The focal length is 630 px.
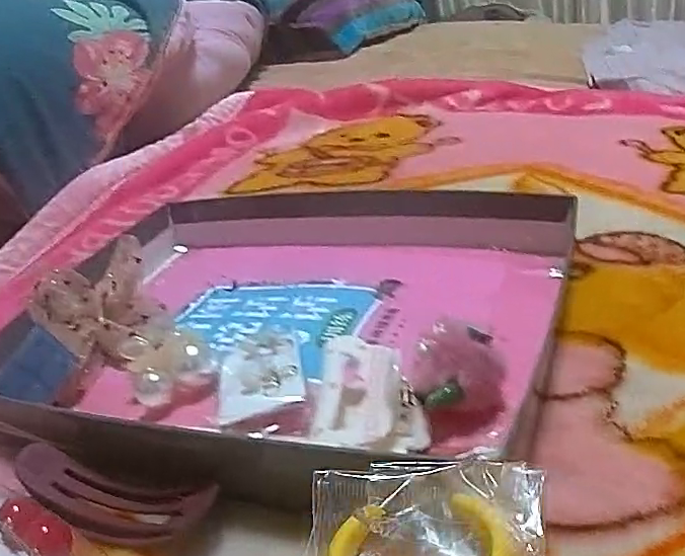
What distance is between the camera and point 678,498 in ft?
0.62

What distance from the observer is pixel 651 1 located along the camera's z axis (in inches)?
88.90

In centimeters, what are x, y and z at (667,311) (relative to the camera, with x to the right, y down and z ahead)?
(16.8, 1.1, 29.3)

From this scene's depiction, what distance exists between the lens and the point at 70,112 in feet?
2.07

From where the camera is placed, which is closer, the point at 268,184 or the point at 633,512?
the point at 633,512

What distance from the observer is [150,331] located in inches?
12.11

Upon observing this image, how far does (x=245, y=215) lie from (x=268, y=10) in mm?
1034

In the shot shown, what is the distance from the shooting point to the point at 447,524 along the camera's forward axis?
114 millimetres

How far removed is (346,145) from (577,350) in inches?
16.08

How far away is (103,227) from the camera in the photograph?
579 millimetres

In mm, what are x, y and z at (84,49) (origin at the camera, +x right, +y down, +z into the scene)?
(-298, -278, 645)

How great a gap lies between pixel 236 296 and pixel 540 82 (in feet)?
2.15

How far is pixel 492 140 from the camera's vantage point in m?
0.59

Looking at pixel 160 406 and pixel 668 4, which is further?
pixel 668 4

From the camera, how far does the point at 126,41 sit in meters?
0.69

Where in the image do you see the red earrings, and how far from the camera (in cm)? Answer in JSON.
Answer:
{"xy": [30, 540], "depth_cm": 17.4}

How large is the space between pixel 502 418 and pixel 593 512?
0.06 m

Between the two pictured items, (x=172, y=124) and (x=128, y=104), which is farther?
(x=172, y=124)
